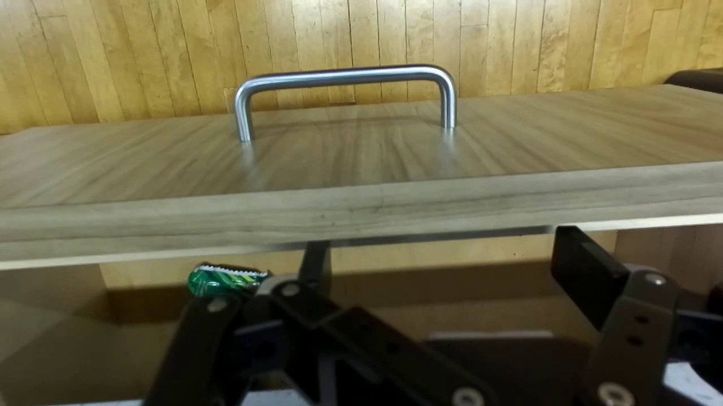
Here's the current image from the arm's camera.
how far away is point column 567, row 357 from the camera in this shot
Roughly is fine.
About 9 centimetres.
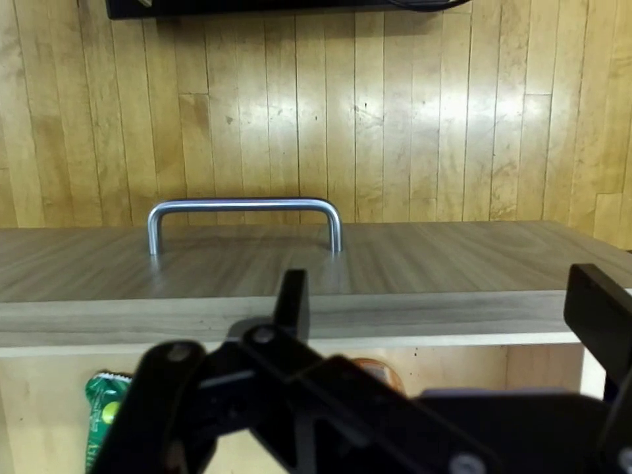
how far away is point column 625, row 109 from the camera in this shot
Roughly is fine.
About 93 centimetres.
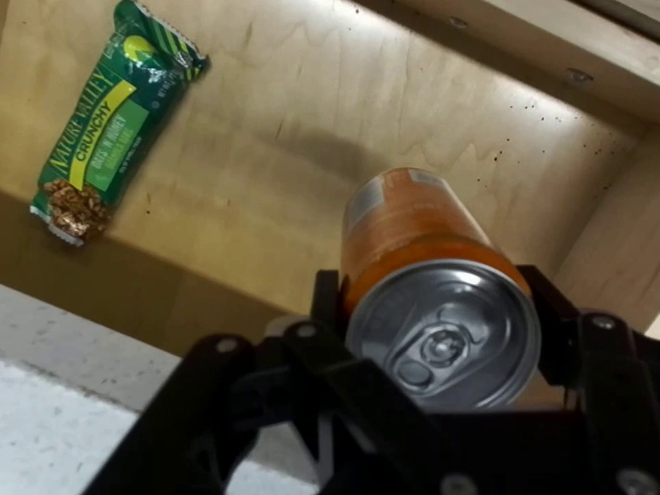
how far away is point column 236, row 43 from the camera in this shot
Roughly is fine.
About 27 centimetres.
